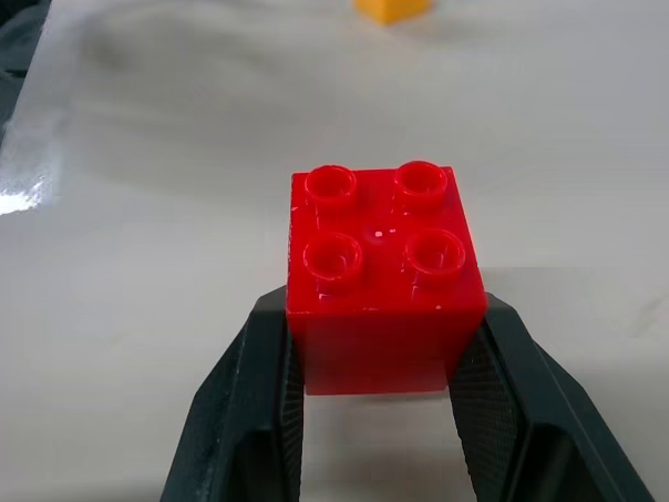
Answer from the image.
Depth to the spot at pixel (466, 409), please. (in cm)
7.7 centimetres.
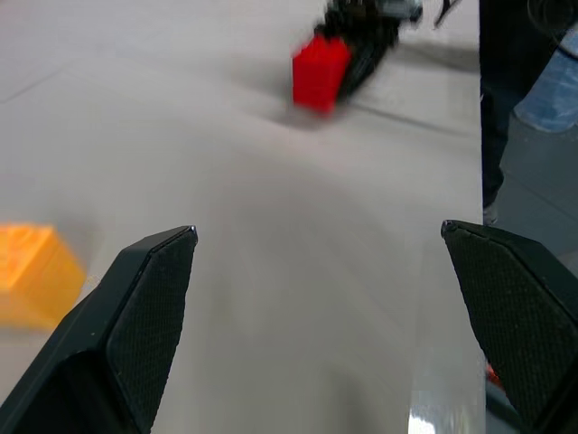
Depth to the spot at pixel (462, 186), please. (in cm)
23.5 centimetres.
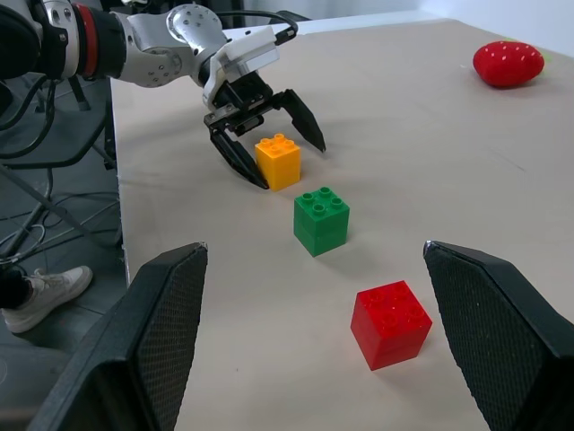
Depth to the spot at pixel (127, 304), please. (in cm)
6.6 centimetres.
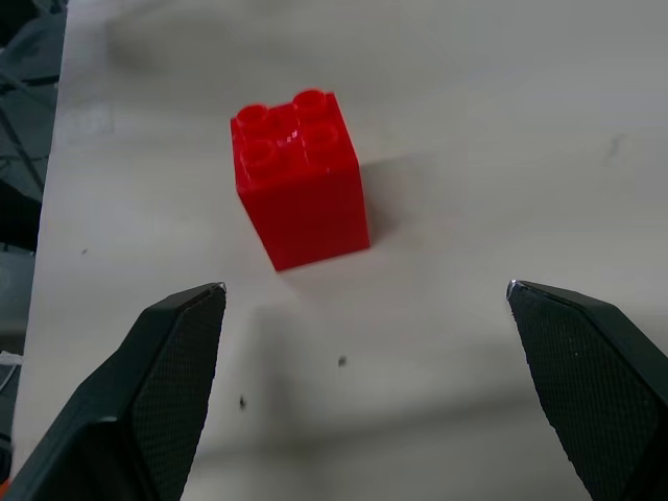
Depth to the spot at pixel (422, 408), please. (in cm)
9.6 centimetres.
